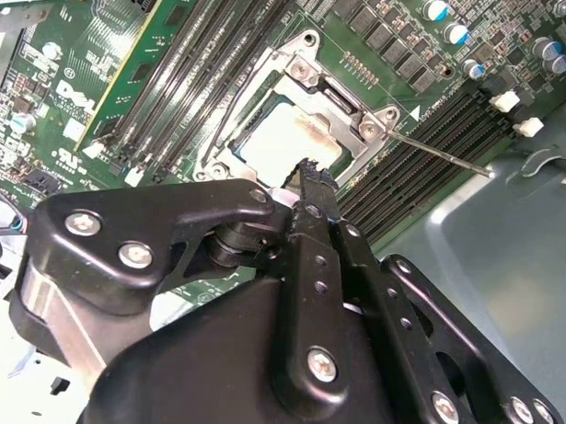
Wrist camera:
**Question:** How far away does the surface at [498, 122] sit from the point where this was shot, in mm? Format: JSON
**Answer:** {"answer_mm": 177}

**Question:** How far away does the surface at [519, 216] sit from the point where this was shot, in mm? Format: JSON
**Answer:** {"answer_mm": 174}

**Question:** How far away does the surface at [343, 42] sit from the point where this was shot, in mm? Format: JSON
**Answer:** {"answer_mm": 169}

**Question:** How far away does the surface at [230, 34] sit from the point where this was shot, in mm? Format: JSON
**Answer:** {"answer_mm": 166}

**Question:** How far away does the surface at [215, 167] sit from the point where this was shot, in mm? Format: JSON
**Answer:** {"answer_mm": 200}

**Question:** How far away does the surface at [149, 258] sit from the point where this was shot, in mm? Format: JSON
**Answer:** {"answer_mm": 71}

